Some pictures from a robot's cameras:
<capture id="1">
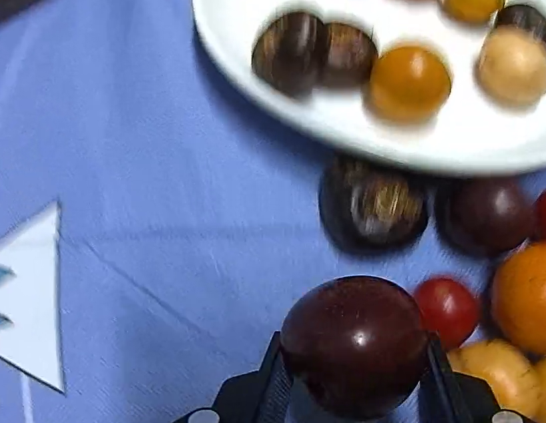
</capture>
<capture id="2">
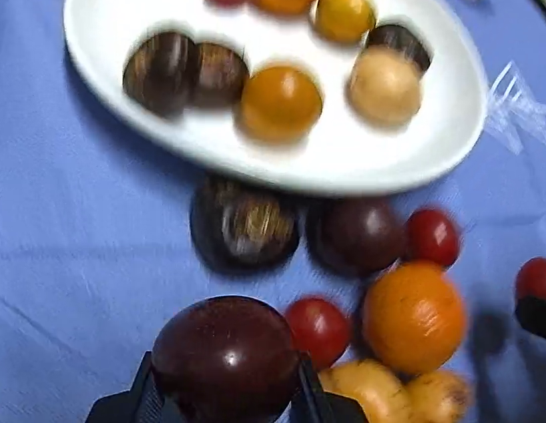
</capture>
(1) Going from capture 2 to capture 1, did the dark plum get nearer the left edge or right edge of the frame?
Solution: right edge
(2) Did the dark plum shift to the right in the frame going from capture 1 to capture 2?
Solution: no
